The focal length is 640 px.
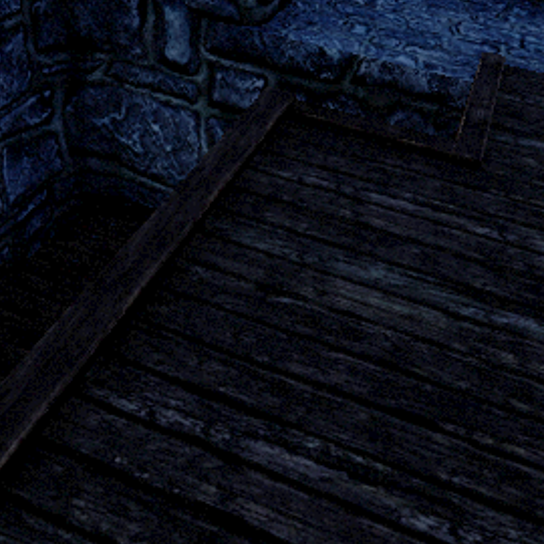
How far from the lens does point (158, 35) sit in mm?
4748

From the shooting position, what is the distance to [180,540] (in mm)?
1678

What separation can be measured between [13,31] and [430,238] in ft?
10.9

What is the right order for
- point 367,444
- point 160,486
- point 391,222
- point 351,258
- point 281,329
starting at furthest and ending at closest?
1. point 391,222
2. point 351,258
3. point 281,329
4. point 367,444
5. point 160,486

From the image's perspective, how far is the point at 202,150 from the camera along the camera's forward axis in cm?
523

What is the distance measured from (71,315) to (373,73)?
3020 mm

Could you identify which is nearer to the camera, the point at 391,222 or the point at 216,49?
the point at 391,222

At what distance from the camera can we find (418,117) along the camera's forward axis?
14.7ft

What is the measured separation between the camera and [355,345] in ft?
7.53

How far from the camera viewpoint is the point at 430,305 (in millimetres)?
2523

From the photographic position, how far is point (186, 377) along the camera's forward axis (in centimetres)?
209

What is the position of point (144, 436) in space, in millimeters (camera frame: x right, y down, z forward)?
(-387, 492, 1899)

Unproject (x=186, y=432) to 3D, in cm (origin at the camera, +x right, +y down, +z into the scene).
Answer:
(-26, 49, 194)

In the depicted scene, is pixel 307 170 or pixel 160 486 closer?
pixel 160 486

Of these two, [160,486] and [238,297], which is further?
[238,297]

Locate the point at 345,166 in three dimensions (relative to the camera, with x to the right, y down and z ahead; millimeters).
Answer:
(350, -517, 3205)

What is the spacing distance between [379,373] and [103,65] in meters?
3.85

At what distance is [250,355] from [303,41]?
9.55 ft

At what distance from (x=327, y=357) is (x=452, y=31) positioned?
3511mm

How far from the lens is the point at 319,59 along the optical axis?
4.46 m

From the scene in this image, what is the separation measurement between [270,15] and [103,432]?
358 centimetres

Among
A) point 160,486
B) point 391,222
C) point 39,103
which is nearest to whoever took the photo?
point 160,486

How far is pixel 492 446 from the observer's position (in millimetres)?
2056
